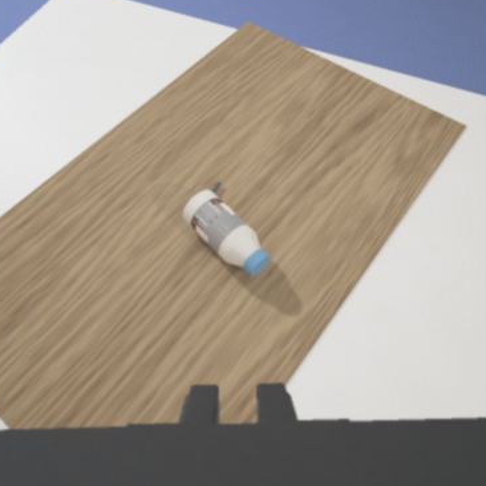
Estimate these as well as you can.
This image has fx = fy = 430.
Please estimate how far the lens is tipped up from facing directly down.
30°
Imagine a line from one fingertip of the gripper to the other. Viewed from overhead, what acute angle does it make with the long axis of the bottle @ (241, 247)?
49°
